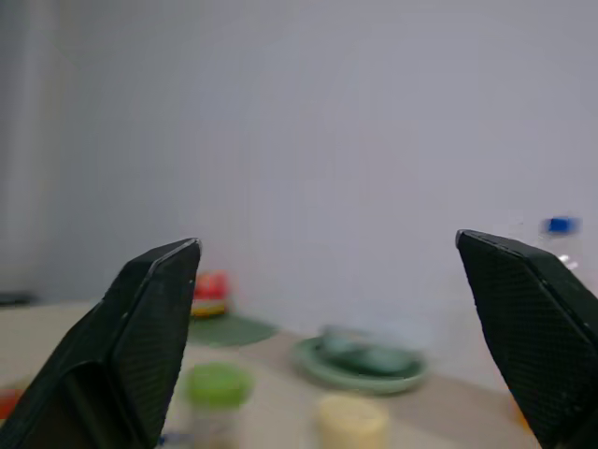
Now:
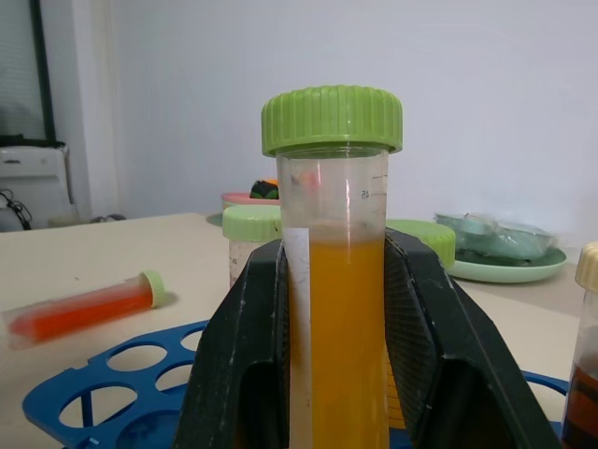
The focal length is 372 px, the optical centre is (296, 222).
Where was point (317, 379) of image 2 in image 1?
out of view
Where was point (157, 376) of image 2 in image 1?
out of view
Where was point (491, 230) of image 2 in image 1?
[362, 347]
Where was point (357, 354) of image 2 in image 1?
out of view
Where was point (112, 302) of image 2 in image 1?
out of view
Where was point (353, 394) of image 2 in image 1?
out of view
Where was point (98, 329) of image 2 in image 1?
out of view
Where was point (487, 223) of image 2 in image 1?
[359, 340]
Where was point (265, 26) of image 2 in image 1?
[199, 141]
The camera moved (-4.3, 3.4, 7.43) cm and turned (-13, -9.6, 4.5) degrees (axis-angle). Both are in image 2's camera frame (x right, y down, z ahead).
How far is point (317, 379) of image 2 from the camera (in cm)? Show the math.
In image 1: out of view, so can't triangulate
Depth ≈ 8.3 cm
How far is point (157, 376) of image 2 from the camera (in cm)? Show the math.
In image 1: out of view, so can't triangulate
Depth ≈ 15.2 cm
